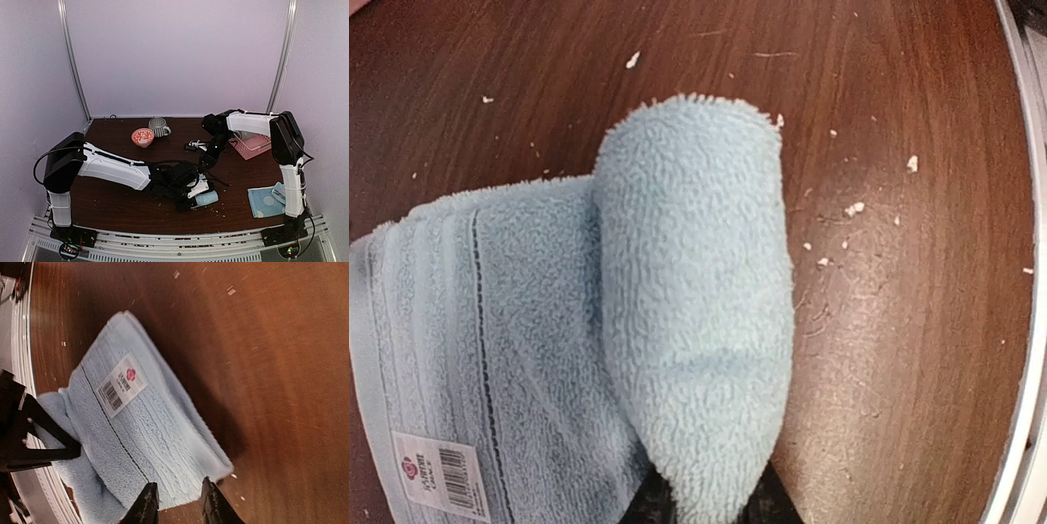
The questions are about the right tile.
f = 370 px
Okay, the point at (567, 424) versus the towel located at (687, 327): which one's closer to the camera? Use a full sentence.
Comparing how far the point at (567, 424) and the towel located at (687, 327) are from the camera, the nearer is the towel located at (687, 327).
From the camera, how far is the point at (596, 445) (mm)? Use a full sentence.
From the lens, the point at (596, 445) is about 93 millimetres away.
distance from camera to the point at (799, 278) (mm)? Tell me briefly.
The point at (799, 278) sits 116 millimetres from the camera.
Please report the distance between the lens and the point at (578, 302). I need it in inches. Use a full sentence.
From where the picture was taken, the point at (578, 302) is about 3.9 inches away.
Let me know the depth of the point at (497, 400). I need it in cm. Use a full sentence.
From where the picture was taken, the point at (497, 400) is about 10.1 centimetres away.
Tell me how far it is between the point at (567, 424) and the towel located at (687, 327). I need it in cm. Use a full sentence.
Between the point at (567, 424) and the towel located at (687, 327), the distance is 5.7 centimetres.
